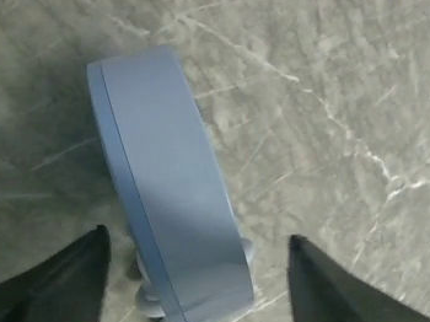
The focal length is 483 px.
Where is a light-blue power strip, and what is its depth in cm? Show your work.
Position in the image: (170, 208)
Opposite edges: (130, 231), (231, 208)
Span in the image = √((231 - 130)² + (231 - 208)²) = 104 px
Actual span ≈ 2.8 cm
Distance from the camera = focal length · actual span / span in the image = 483 · 2.8 / 104 = 13.0 cm
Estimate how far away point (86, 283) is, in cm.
13.1
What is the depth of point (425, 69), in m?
0.374
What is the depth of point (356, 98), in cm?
32.6
